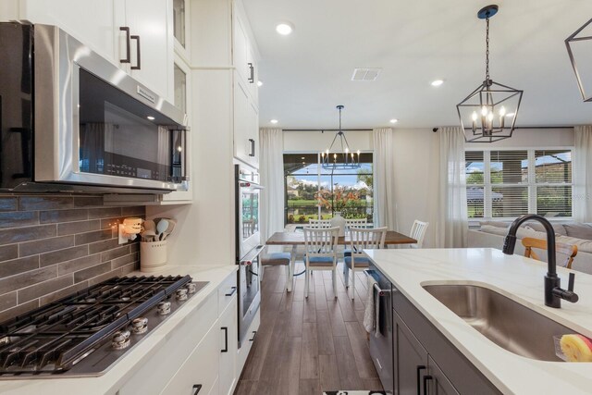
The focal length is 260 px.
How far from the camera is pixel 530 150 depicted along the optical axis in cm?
546

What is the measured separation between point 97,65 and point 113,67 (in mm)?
68

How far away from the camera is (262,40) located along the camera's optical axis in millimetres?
2344

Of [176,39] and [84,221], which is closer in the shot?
[84,221]

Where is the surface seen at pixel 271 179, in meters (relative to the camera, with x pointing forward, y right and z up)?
(5.25, -0.50, 0.36)

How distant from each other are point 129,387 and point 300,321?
222cm

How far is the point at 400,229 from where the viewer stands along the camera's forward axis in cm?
530

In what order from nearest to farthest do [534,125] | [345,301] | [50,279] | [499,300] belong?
[50,279] → [499,300] → [345,301] → [534,125]

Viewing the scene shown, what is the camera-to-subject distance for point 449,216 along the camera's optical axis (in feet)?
17.1

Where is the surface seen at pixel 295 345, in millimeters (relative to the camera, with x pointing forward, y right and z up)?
(2270, -4, -1310)

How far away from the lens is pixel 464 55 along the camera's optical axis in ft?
8.49

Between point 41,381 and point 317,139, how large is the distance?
17.2ft

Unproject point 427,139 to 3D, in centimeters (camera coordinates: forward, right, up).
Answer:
(542, 279, 123)

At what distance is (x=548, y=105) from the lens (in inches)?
161

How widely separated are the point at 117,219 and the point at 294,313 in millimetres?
2114

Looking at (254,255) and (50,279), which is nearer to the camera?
(50,279)

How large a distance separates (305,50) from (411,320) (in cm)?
245

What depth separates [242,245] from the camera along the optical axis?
68.1 inches

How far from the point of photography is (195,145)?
1666 millimetres

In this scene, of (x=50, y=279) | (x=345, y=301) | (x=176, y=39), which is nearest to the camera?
(x=50, y=279)

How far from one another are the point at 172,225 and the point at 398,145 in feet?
16.3

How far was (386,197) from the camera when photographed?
524cm

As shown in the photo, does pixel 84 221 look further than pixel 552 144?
No
